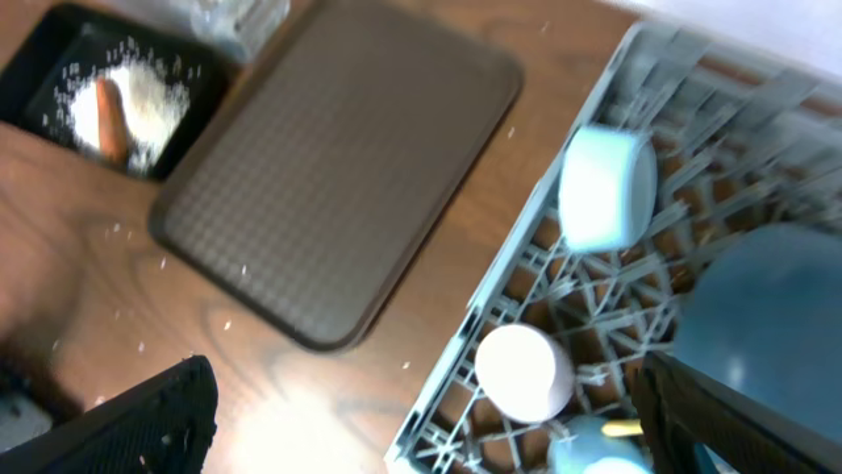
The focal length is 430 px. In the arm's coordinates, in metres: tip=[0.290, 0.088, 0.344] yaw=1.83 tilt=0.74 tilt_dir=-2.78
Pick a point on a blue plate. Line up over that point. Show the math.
Blue plate: at (763, 303)
Spot straight below the gripper: (448, 377)
Offset right in the picture ≈ 0.217 m
Offset up in the picture ≈ 0.050 m
Picture right, in the arm's axes = (cos(yaw), sin(yaw)) = (cos(1.83), sin(1.83)) = (-0.256, 0.967)
Picture up, in the arm's axes = (-sin(yaw), cos(yaw)) = (-0.967, -0.256)
Move = offset right × picture right + offset up × picture up = 0.217 × (-0.256, 0.967) + 0.050 × (-0.967, -0.256) = (-0.104, 0.197) m
New position = tip + move = (0.290, 0.088) + (-0.104, 0.197) = (0.186, 0.285) m
Length of the move = √((-0.104)² + 0.197²) = 0.223 m
Already lined up (within 0.02 m)? 0.223 ≥ 0.02, so no
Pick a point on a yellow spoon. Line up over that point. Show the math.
Yellow spoon: at (621, 427)
Spot straight below the gripper: (448, 377)
Offset right in the picture ≈ 0.142 m
Offset up in the picture ≈ -0.039 m
Picture right, in the arm's axes = (cos(yaw), sin(yaw)) = (cos(1.83), sin(1.83)) = (-0.256, 0.967)
Picture up, in the arm's axes = (-sin(yaw), cos(yaw)) = (-0.967, -0.256)
Move = offset right × picture right + offset up × picture up = 0.142 × (-0.256, 0.967) + (-0.039) × (-0.967, -0.256) = (0.001, 0.147) m
New position = tip + move = (0.290, 0.088) + (0.001, 0.147) = (0.291, 0.235) m
Length of the move = √(0.001² + 0.147²) = 0.147 m
Already lined up (within 0.02 m)? 0.147 ≥ 0.02, so no
